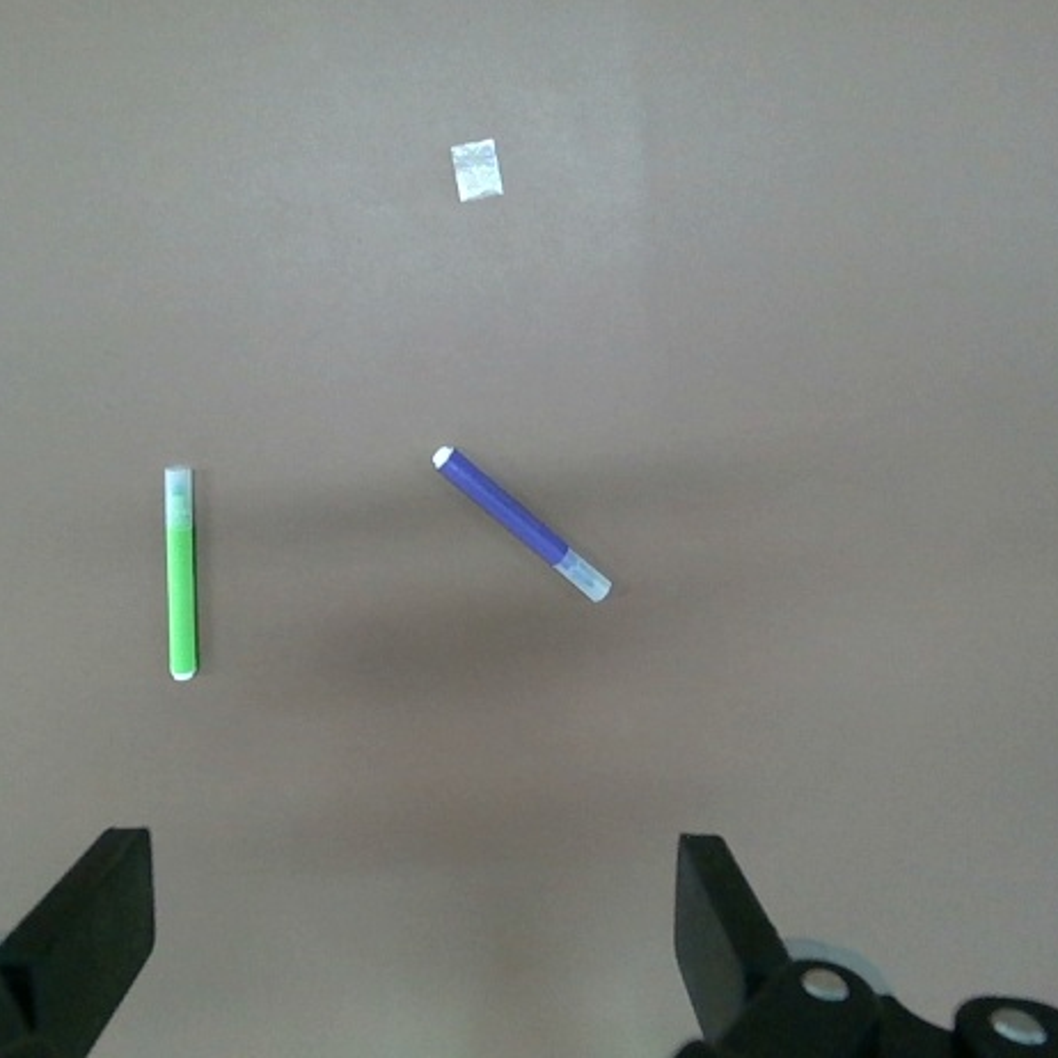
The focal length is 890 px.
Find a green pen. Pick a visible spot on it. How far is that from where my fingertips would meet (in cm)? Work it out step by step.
Where the fingertips would meet: at (418, 853), depth ≈ 16.4 cm
Green pen: at (179, 475), depth ≈ 52.2 cm
Forward = object depth − fingertip depth = 52.2 − 16.4 = 35.8 cm
Right of the fingertips ≈ -16.3 cm
Down from the fingertips ≈ -8.8 cm
Distance = √(forward² + right² + down²) = √(35.8² + (-16.3)² + (-8.8)²) = 40.3 cm
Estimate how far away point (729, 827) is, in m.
0.58
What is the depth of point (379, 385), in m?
0.51
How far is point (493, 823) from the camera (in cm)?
57.9
